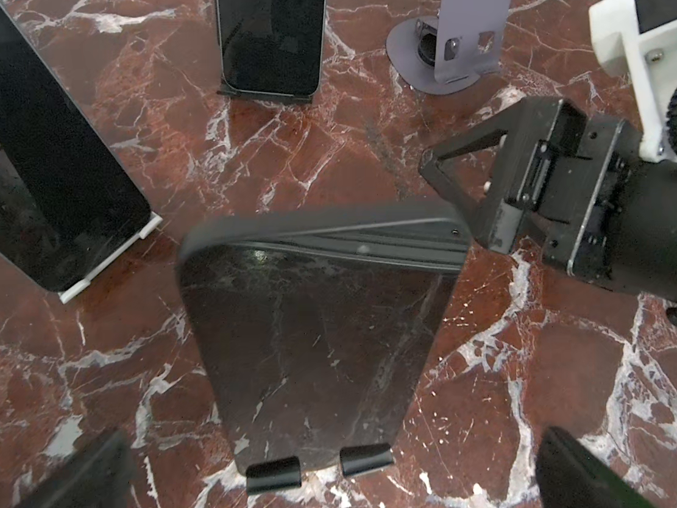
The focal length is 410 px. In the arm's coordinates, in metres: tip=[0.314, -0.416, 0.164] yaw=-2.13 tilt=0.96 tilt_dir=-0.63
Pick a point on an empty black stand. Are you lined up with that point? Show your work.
Empty black stand: at (316, 349)
Going straight down, the gripper lands at: (309, 456)
Error right in the picture ≈ -0.003 m
Error up in the picture ≈ 0.027 m
Picture right, in the arm's axes = (cos(yaw), sin(yaw)) = (cos(-2.13), sin(-2.13)) = (-0.531, -0.848)
Picture up, in the arm's axes = (-sin(yaw), cos(yaw)) = (0.848, -0.531)
Move = error right * picture right + error up * picture up = -0.003 * (-0.531, -0.848) + 0.027 * (0.848, -0.531) = (0.024, -0.012) m
New position = tip + move = (0.314, -0.416) + (0.024, -0.012) = (0.338, -0.428) m
Distance to move = sqrt(0.024^2 + (-0.012)^2) = 0.027 m
Lined up (within 0.02 m)? 0.027 >= 0.02, so no
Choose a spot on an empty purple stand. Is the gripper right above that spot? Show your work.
Empty purple stand: at (467, 26)
Going straight down, the gripper lands at: (309, 456)
Error right in the picture ≈ 0.112 m
Error up in the picture ≈ 0.261 m
Picture right, in the arm's axes = (cos(yaw), sin(yaw)) = (cos(-2.13), sin(-2.13)) = (-0.531, -0.848)
Picture up, in the arm's axes = (-sin(yaw), cos(yaw)) = (0.848, -0.531)
Move = error right * picture right + error up * picture up = 0.112 * (-0.531, -0.848) + 0.261 * (0.848, -0.531) = (0.162, -0.234) m
New position = tip + move = (0.314, -0.416) + (0.162, -0.234) = (0.476, -0.650) m
Distance to move = sqrt(0.162^2 + (-0.234)^2) = 0.285 m
Lined up (within 0.02 m)? 0.285 >= 0.02, so no
